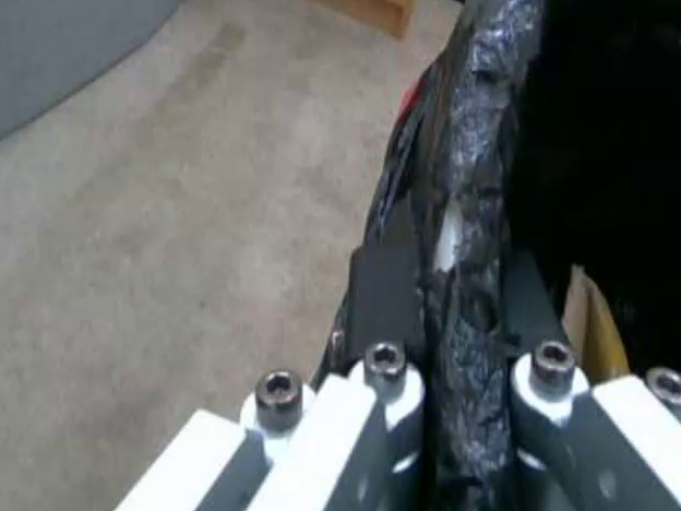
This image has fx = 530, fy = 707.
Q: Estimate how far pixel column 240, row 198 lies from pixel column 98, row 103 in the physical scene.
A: 0.233 metres
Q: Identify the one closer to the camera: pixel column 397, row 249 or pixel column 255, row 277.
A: Pixel column 397, row 249
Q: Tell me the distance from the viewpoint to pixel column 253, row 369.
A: 0.573 metres
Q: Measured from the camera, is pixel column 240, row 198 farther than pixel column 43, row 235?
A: Yes
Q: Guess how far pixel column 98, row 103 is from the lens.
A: 0.770 metres
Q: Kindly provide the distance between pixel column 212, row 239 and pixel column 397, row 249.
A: 0.580 metres
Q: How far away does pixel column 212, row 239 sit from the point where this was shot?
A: 0.670 metres
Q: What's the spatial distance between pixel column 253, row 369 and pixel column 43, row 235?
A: 0.262 metres
